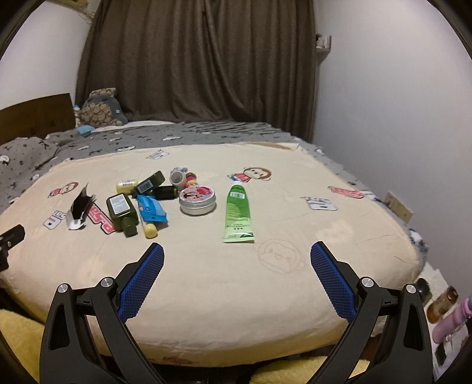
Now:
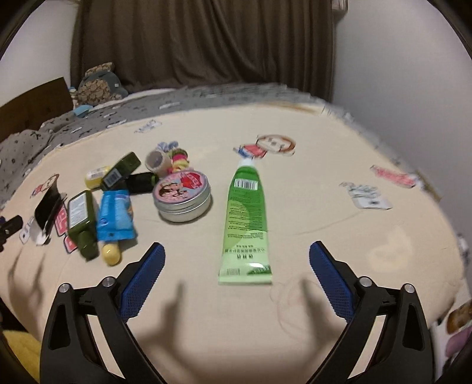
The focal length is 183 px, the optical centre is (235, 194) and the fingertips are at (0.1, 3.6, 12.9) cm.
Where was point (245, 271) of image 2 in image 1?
[239, 235]
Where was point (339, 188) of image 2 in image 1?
[300, 199]
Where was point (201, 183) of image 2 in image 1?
[210, 192]
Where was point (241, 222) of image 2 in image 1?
[235, 213]
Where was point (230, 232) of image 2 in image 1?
[229, 218]
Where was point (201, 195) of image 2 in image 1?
[211, 198]
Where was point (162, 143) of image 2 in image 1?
[177, 167]
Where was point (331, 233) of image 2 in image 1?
[291, 222]
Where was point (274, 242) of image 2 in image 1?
[255, 225]
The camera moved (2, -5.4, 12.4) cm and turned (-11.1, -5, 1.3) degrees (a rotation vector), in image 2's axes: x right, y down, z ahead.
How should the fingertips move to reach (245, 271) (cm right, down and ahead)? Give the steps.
Match in image 1: (239, 235)
Lens distortion: small
Without the rotation = (239, 235) rotated by (11.1, 5, -1.3) degrees = (255, 199)
Shift in y = 199 - 271 = -72 px
Pixels from centre = 199 - 194 = 5 px
Depth = (focal length × move down - pixels from centre × move ahead) / shift = (183 × (-5.4) - 5 × 12.4) / (-72) = (-988.2 - 62) / (-72) = -1050.2 / (-72) = 14.6 cm
Right of the camera ≈ 0.8 cm
Down from the camera ≈ 6.5 cm
Offset = (right, down, depth) - fingertips = (0.8, 6.5, 14.6) - (0.1, 3.6, 12.9) = (0.7, 2.9, 1.7) cm
If I closed now, would that point be between the fingertips? no
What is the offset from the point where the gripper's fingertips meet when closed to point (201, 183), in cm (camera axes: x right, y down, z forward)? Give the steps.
Match in image 1: (210, 192)
Lens distortion: small
Without the rotation = (210, 192) rotated by (11.1, 5, -1.3) degrees = (225, 157)
Shift in y = 157 - 183 = -26 px
Pixels from centre = 157 - 194 = -37 px
Depth = (focal length × move down - pixels from centre × move ahead) / shift = (183 × (-5.4) - (-37) × 12.4) / (-26) = (-988.2 - (-458.8)) / (-26) = -529.4 / (-26) = 20.4 cm
Right of the camera = (x - centre x) × depth / focal length = (201 - 235) × 20.4 / 183 = -3.8 cm
Down from the camera = (y - centre y) × depth / focal length = (183 - 194) × 20.4 / 183 = -1.2 cm
Offset = (right, down, depth) - fingertips = (-3.8, -1.2, 20.4) - (0.1, 3.6, 12.9) = (-3.9, -4.8, 7.5) cm
If I closed now, would that point be between the fingertips? no
